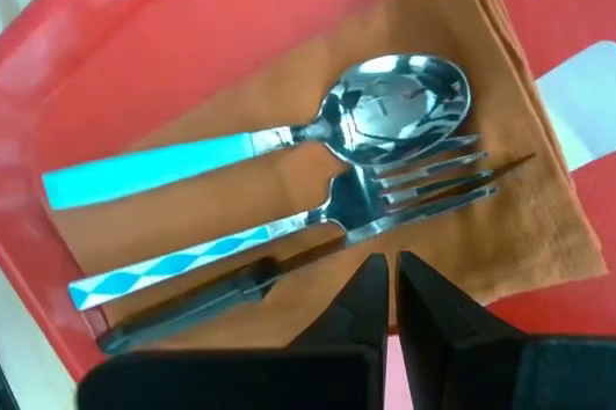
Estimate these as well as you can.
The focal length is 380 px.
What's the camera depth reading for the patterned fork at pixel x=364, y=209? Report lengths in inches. 5.9 inches
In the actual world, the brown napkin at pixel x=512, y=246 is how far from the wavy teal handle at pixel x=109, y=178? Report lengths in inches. 6.9 inches
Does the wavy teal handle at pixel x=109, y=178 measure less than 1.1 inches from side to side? Yep
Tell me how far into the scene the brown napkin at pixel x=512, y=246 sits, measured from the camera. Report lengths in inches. 5.2 inches
